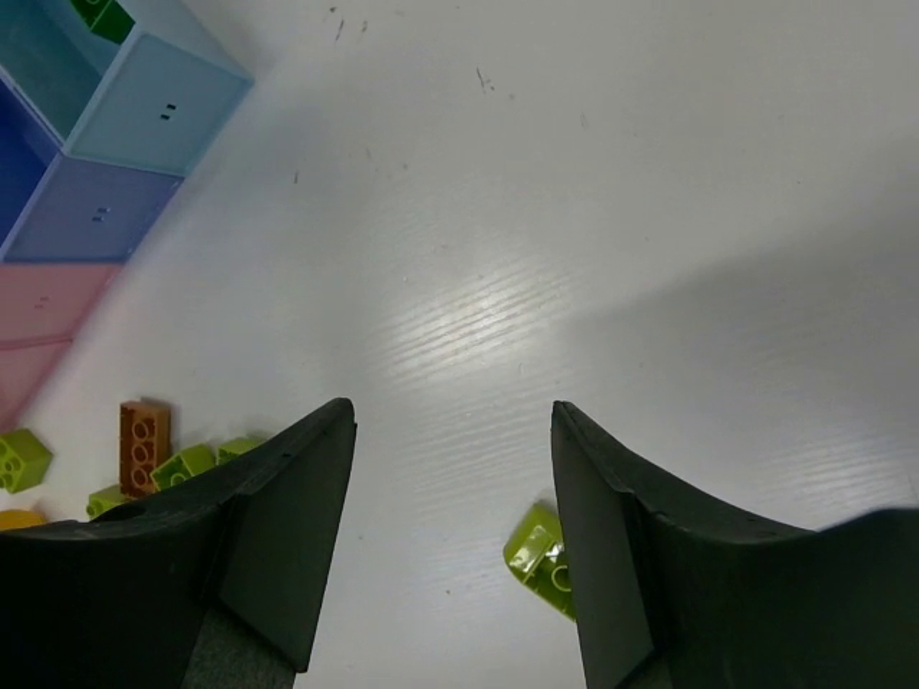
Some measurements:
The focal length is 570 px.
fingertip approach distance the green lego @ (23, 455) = 0.107 m
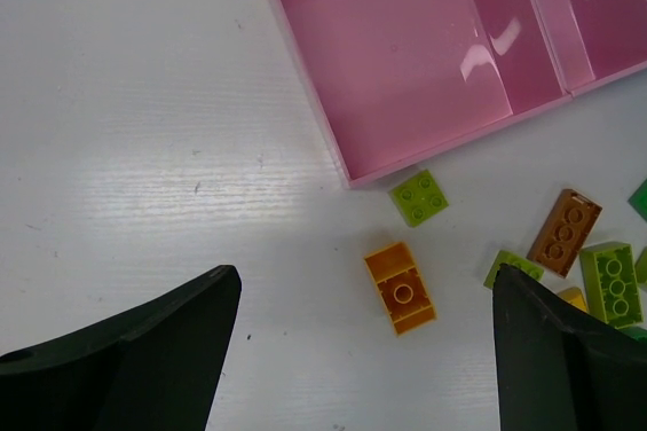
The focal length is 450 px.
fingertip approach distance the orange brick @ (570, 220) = 0.145 m
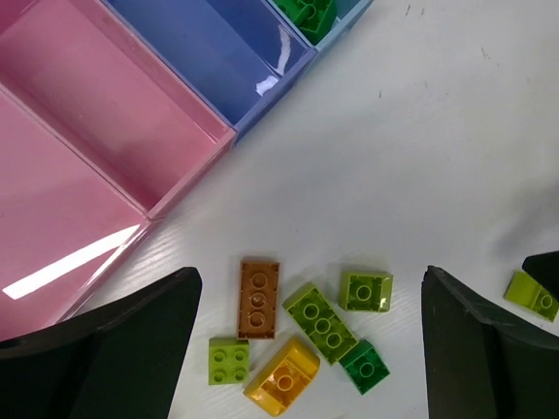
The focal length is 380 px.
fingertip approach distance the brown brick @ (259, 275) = 0.091 m
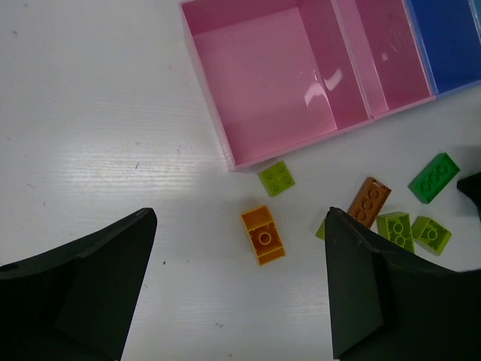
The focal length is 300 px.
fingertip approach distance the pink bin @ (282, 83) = 0.238 m
